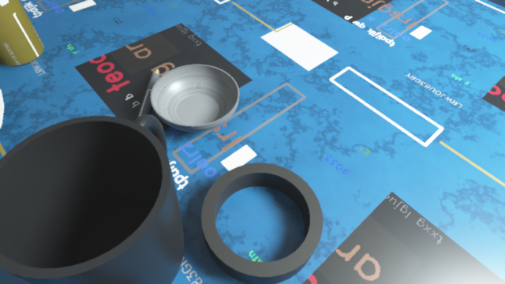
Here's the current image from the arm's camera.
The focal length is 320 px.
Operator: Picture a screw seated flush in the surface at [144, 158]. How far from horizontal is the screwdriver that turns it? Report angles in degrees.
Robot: 1 degree.
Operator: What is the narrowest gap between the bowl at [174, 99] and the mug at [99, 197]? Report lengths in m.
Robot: 0.04 m.
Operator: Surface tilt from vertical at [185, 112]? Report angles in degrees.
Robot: 90 degrees.
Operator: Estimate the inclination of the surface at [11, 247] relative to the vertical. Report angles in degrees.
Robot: 1 degree.
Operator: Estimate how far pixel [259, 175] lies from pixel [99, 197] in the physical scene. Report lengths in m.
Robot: 0.13 m.
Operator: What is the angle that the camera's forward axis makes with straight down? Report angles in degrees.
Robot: 37 degrees.
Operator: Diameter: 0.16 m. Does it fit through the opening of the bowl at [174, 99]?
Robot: No.
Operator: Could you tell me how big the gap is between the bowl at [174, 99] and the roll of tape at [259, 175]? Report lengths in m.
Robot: 0.05 m.
